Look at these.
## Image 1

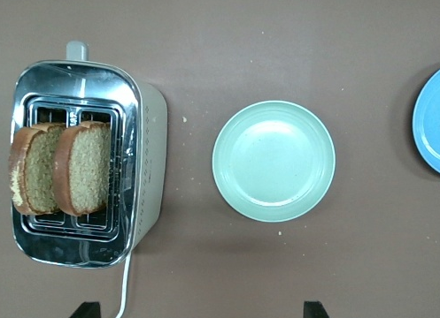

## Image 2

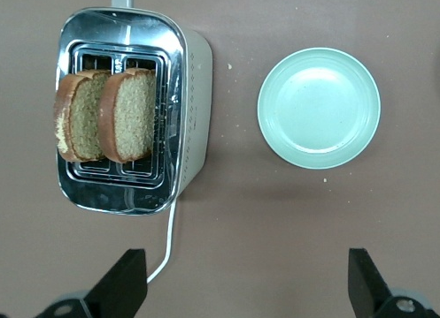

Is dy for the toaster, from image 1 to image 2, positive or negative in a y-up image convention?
positive
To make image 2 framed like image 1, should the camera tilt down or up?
up
